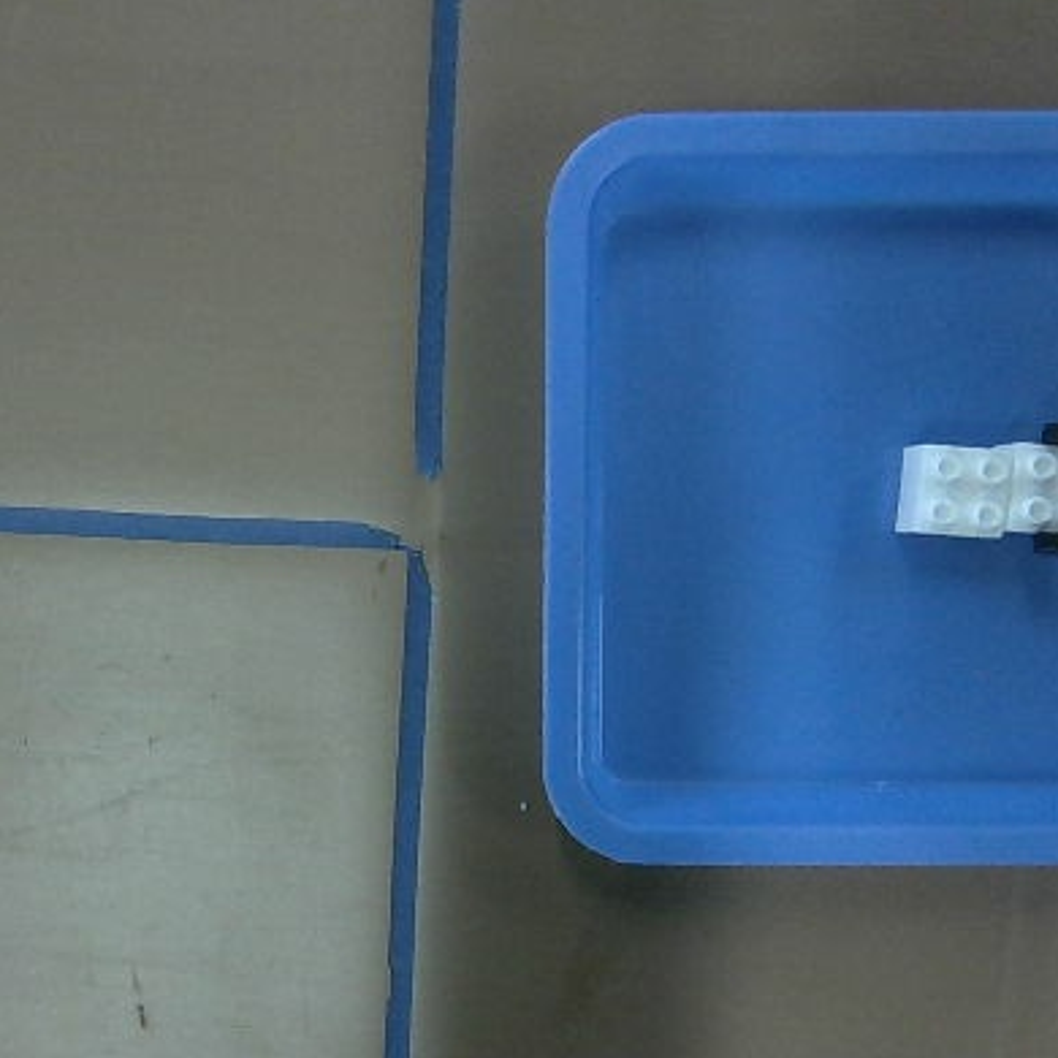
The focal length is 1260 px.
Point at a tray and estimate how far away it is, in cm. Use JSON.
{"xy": [763, 682], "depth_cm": 48.3}
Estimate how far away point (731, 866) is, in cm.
49.0
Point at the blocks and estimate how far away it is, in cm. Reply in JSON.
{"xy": [1002, 492], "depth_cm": 45.4}
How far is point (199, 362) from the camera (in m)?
0.48
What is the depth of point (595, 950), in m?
0.49
